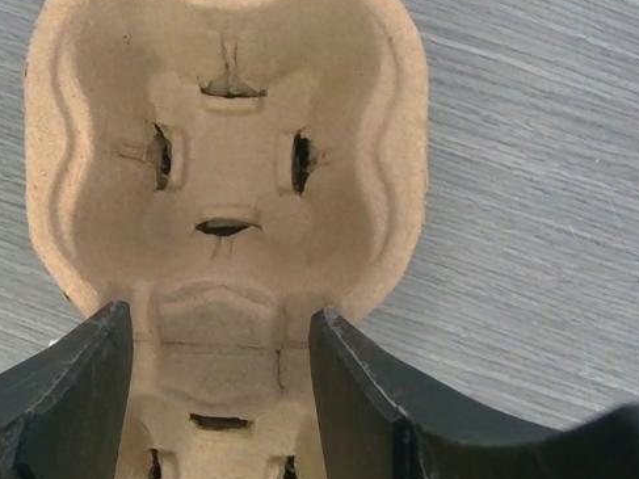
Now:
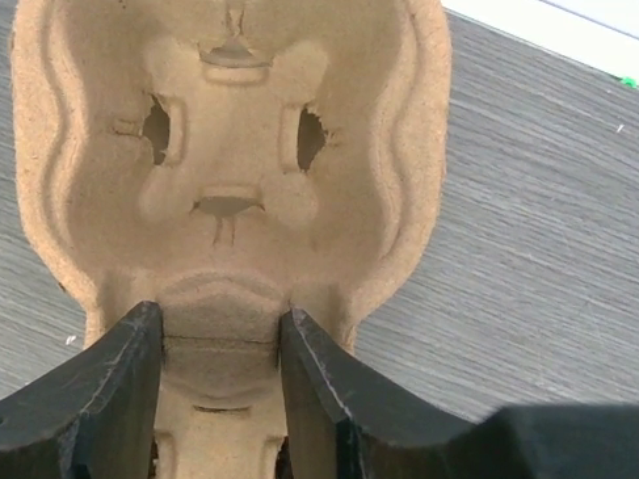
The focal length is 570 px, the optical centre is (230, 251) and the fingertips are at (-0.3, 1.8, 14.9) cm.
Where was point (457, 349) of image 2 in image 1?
[487, 338]
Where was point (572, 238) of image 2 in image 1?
[621, 205]
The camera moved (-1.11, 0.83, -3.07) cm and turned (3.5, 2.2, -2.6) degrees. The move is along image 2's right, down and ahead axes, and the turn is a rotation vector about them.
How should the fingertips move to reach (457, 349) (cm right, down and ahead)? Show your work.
In image 1: (487, 338)
Lens distortion: small
With the camera's turn undone = (487, 338) rotated by (-3.5, -2.2, 2.6) degrees = (459, 383)
Shift in y = 383 - 349 = 34 px
Pixels from centre = 383 - 251 = 132 px
Depth = (focal length * move down - pixels from centre * move ahead) / shift = (570 * 0.83 - 132 * (-3.07)) / 34 = (473.1 - (-405.24)) / 34 = 878.34 / 34 = 25.8 cm
Right of the camera = (x - centre x) * depth / focal length = (457 - 230) * 25.8 / 570 = 10.3 cm
Down from the camera = (y - centre y) * depth / focal length = (349 - 251) * 25.8 / 570 = 4.4 cm
From the fingertips = (right, down, depth) - fingertips = (10.3, 4.4, 25.8) - (-0.3, 1.8, 14.9) = (10.6, 2.6, 10.9) cm
If I closed now, would that point be between the fingertips? no
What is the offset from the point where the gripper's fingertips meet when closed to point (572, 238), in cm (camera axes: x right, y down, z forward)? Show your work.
In image 1: (621, 205)
Lens distortion: small
With the camera's turn undone = (621, 205) rotated by (-3.5, -2.2, 2.6) degrees = (590, 257)
Shift in y = 257 - 238 = 19 px
Pixels from centre = 257 - 251 = 6 px
Depth = (focal length * move down - pixels from centre * move ahead) / shift = (570 * 0.83 - 6 * (-3.07)) / 19 = (473.1 - (-18.42)) / 19 = 491.52 / 19 = 25.9 cm
Right of the camera ≈ 15.8 cm
Down from the camera ≈ -0.6 cm
From the fingertips = (right, down, depth) - fingertips = (15.8, -0.6, 25.9) - (-0.3, 1.8, 14.9) = (16.1, -2.4, 11.0) cm
If I closed now, would that point be between the fingertips? no
